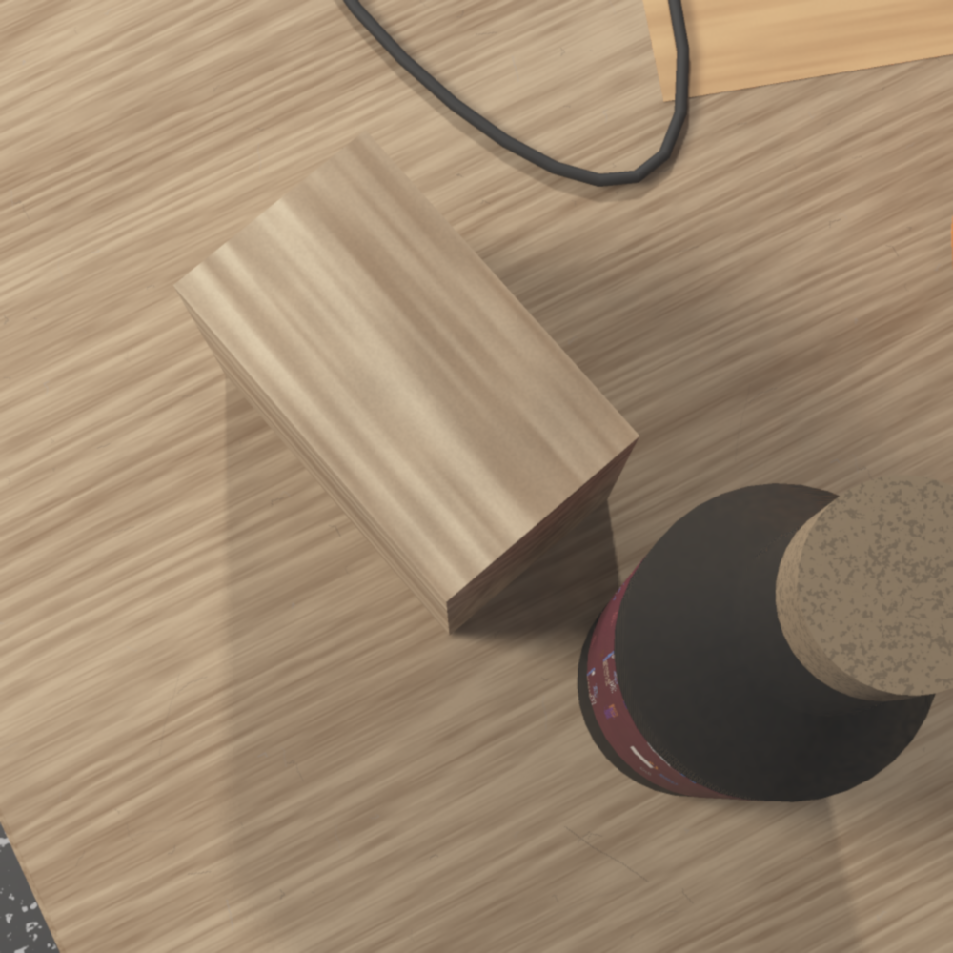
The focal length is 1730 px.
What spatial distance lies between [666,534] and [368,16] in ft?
0.737

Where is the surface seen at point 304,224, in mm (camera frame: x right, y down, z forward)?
(-39, -57, 393)

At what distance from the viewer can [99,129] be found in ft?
1.600

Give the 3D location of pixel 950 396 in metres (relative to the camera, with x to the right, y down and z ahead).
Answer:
(0.130, -0.022, 0.476)

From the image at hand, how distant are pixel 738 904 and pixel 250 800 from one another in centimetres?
13.1

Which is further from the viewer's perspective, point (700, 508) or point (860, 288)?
point (860, 288)

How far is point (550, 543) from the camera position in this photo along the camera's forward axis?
1.489ft

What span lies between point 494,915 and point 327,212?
0.187 m

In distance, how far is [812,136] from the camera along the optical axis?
1.604ft

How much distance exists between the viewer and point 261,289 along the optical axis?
1.279 feet

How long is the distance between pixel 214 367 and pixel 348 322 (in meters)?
0.097

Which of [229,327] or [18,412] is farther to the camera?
[18,412]

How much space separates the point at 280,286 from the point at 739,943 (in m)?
0.208

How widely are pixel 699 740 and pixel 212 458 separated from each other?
20.2cm

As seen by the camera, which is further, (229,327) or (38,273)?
(38,273)

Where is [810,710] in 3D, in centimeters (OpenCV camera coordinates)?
(5.4, 3.8, 27.8)

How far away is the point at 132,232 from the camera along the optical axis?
19.00 inches

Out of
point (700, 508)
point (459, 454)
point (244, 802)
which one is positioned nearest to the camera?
point (700, 508)

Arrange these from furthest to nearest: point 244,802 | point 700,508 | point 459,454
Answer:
point 244,802
point 459,454
point 700,508

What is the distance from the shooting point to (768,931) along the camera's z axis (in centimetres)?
45.1

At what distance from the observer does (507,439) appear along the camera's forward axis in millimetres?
384

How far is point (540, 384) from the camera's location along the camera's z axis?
0.387 m

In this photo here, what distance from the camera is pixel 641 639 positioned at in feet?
1.045
